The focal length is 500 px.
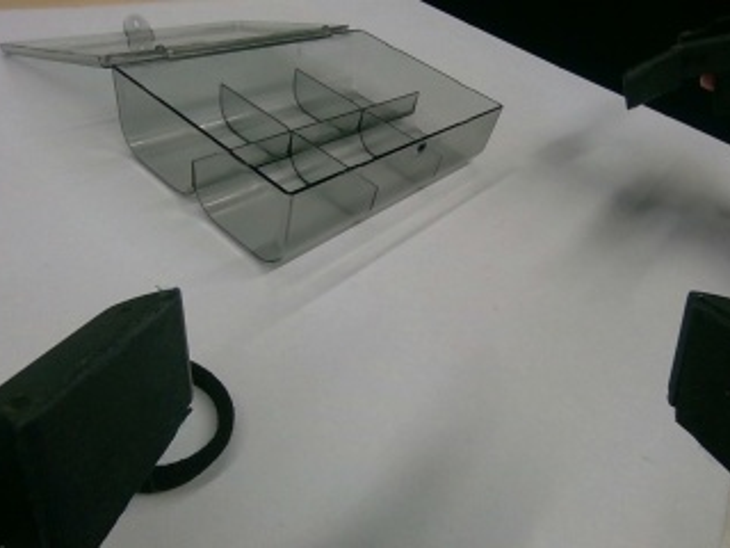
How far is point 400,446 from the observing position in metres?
0.181

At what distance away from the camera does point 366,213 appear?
260mm

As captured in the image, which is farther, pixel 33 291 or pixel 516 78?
pixel 516 78

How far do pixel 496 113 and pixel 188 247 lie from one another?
200 mm

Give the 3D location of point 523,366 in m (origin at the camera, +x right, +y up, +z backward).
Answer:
(0.072, -0.042, -0.220)

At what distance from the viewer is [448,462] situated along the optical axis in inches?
7.11

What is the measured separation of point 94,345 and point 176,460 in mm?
109

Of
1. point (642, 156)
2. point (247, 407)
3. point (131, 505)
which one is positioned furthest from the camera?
point (642, 156)

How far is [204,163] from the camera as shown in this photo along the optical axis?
0.726ft

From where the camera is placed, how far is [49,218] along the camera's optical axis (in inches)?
8.77

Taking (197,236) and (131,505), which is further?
(197,236)

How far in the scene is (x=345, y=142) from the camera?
308mm

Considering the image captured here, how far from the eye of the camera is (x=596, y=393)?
218 millimetres

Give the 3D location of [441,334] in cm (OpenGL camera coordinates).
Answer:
(3.5, -2.7, -22.4)

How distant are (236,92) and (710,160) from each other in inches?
16.52

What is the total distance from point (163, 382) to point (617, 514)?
0.176m

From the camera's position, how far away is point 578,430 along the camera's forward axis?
0.202 m
